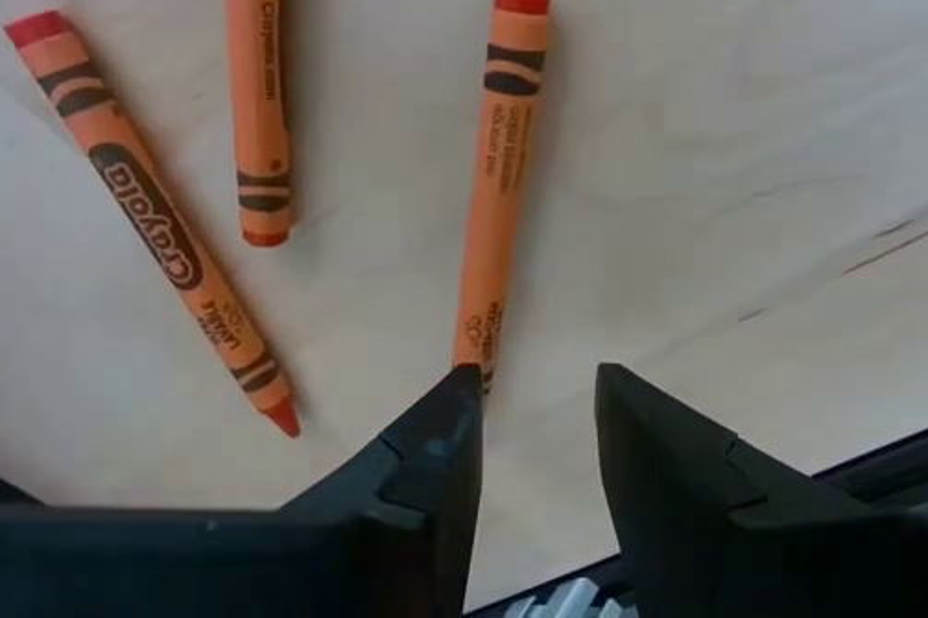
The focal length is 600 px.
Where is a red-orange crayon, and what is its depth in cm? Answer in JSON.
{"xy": [50, 47], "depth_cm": 9.5}
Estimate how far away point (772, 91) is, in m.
0.09
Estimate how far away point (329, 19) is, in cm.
9.2
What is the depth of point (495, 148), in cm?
9.5
